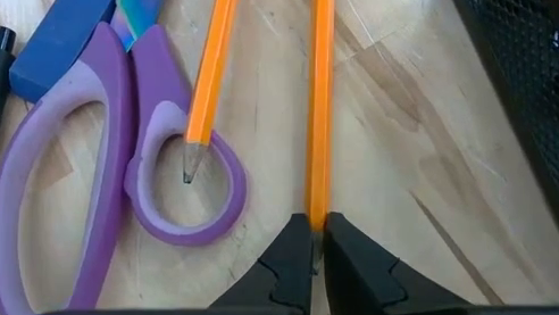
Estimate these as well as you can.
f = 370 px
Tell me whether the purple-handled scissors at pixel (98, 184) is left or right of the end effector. Left
